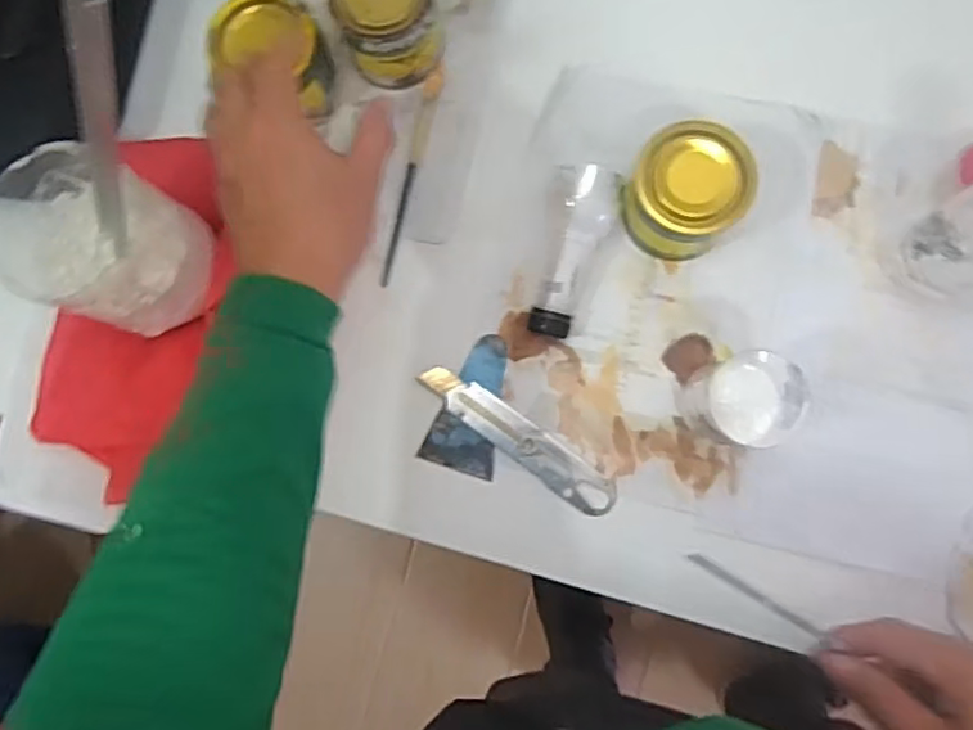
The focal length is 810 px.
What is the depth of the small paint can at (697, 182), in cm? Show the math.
Edges: (688, 120), (688, 259)
True size across the view ≈ 9.3 cm
Apparent size = 259 - 120 = 139 px
Distance from the camera = focal length × true size / apparent size = 810 × 9.3 / 139 = 54.2 cm
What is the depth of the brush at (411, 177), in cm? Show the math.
Edges: (438, 69), (380, 285)
True size across the view ≈ 16.6 cm
Apparent size = √((438 - 380)² + (285 - 69)²) = 224 px
Distance from the camera = focal length × true size / apparent size = 810 × 16.6 / 224 = 60.0 cm
